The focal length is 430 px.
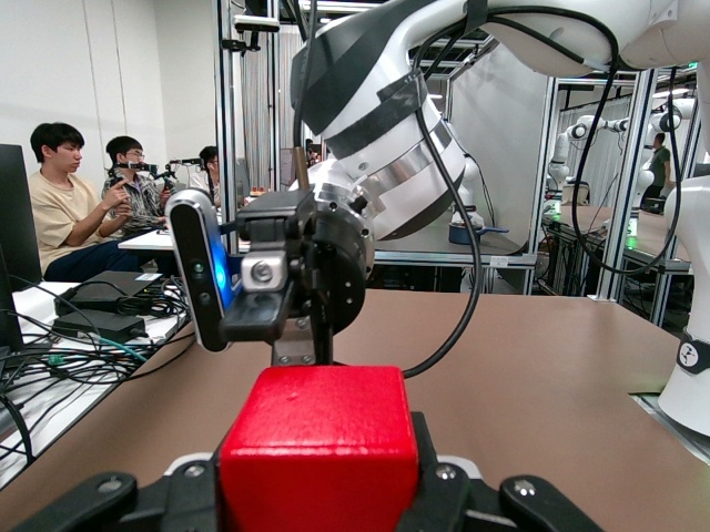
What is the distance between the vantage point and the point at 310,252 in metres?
0.257

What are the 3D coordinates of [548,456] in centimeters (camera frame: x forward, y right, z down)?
(60.9, 27.2, 26.5)

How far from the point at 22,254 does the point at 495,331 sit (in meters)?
1.210

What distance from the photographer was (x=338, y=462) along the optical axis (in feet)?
0.322

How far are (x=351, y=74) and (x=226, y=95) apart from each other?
111.7cm

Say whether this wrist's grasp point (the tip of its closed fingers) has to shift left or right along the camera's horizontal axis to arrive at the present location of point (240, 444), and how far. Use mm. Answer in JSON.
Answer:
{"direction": "left", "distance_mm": 18}

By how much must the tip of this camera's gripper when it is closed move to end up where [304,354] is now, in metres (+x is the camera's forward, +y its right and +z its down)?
(0.110, -0.024, -0.009)

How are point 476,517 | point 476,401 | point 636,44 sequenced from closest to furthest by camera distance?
point 476,517 < point 636,44 < point 476,401

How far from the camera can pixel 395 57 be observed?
0.318m

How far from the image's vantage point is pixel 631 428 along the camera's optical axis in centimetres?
67.7

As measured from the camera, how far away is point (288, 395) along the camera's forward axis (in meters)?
0.123

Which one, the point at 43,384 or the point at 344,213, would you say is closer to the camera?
the point at 344,213

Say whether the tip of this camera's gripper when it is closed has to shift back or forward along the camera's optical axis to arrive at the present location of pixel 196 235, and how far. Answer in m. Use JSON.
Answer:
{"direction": "forward", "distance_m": 0.072}

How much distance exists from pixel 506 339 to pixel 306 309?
0.856 metres

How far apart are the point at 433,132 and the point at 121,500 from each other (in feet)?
1.007

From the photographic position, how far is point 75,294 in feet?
3.766

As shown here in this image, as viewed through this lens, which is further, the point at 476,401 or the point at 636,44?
the point at 476,401

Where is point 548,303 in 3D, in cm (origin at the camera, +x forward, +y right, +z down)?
(128.9, 57.2, 9.7)

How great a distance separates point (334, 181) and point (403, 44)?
114 mm

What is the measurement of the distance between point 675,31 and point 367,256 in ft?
1.000

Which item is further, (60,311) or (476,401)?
(60,311)

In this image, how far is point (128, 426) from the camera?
65.6cm

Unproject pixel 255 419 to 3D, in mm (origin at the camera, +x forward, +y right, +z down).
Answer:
(112, -27, 39)

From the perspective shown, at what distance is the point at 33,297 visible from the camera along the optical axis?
126.5 centimetres

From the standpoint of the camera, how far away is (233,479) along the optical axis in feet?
0.331

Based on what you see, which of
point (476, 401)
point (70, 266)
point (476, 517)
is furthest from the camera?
point (70, 266)

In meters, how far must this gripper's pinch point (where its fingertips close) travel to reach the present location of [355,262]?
0.145
